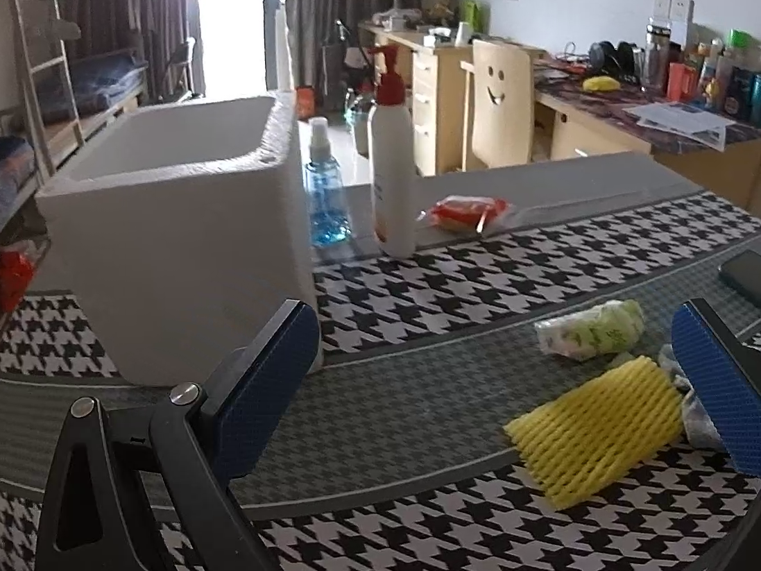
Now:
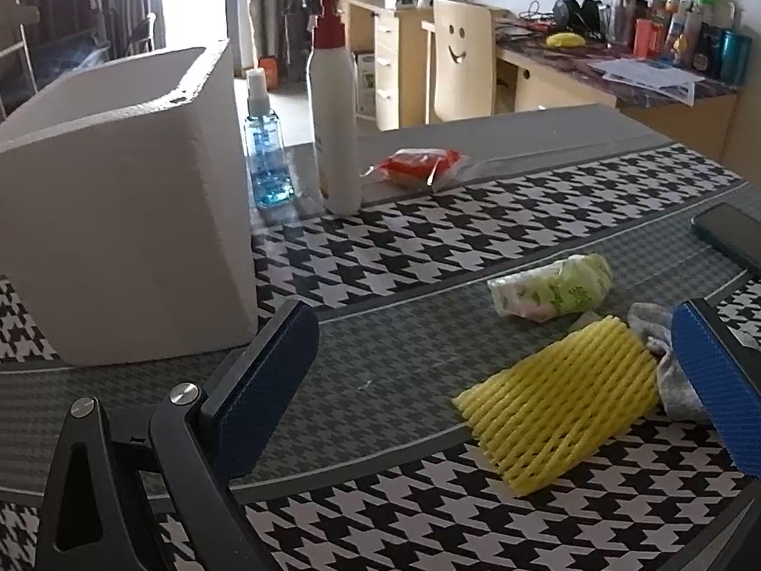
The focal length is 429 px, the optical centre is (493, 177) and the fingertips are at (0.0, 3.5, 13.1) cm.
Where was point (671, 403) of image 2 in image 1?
[693, 432]
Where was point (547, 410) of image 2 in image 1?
[586, 437]
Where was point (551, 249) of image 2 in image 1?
[590, 294]
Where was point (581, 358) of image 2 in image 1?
[617, 392]
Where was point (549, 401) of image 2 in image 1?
[587, 429]
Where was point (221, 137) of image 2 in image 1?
[296, 187]
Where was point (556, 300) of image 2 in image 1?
[595, 341]
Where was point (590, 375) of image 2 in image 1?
[623, 407]
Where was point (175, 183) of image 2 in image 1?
[257, 232]
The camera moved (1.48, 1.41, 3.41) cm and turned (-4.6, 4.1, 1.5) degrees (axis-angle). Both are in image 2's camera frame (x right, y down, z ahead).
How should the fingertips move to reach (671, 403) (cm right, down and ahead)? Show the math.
In image 1: (693, 432)
Lens distortion: too large to triangulate
Estimated depth: about 19.1 cm
Right of the camera: about 9.5 cm
Down from the camera: about 12.0 cm
From the fingertips = (right, down, depth) - fingertips = (9.5, 12.0, 19.1) - (0.0, 3.5, 13.1) = (9.5, 8.5, 6.0) cm
Between the fingers? no
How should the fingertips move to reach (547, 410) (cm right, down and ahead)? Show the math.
In image 1: (586, 437)
Lens distortion: too large to triangulate
Estimated depth: about 19.7 cm
Right of the camera: about 2.8 cm
Down from the camera: about 12.0 cm
From the fingertips = (right, down, depth) - fingertips = (2.8, 12.0, 19.7) - (0.0, 3.5, 13.1) = (2.8, 8.5, 6.6) cm
Between the fingers? no
